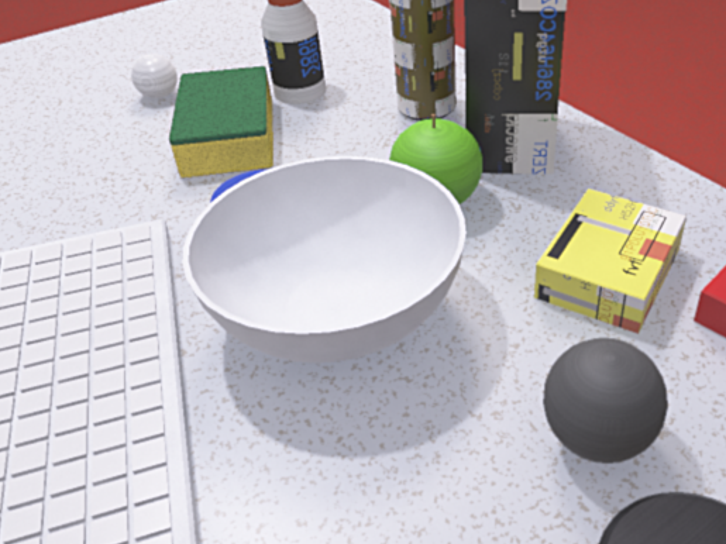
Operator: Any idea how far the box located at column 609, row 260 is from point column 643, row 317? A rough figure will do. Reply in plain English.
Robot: The estimated distance from point column 643, row 317 to the box located at column 609, row 260 is 41 mm.
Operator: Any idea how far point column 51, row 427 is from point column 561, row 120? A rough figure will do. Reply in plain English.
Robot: The estimated distance from point column 561, row 120 to point column 51, row 427 is 452 mm.
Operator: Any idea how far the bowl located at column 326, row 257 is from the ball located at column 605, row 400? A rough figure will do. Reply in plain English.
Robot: The estimated distance from the ball located at column 605, row 400 to the bowl located at column 326, row 257 is 235 mm.
